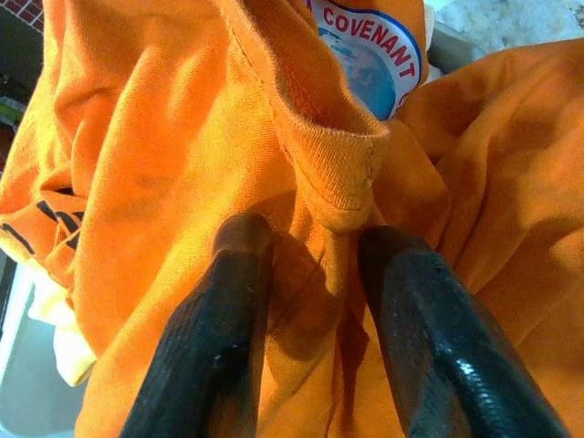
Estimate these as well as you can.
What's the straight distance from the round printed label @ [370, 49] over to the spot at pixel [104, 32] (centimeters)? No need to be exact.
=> 10
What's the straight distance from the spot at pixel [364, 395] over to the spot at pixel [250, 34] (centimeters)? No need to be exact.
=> 10
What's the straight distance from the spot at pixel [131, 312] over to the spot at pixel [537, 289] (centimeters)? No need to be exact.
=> 13
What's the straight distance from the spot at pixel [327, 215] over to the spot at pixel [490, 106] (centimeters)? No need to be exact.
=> 10
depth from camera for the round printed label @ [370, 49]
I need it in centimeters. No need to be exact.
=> 14
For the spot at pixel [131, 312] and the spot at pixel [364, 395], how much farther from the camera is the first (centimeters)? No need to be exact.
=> 3
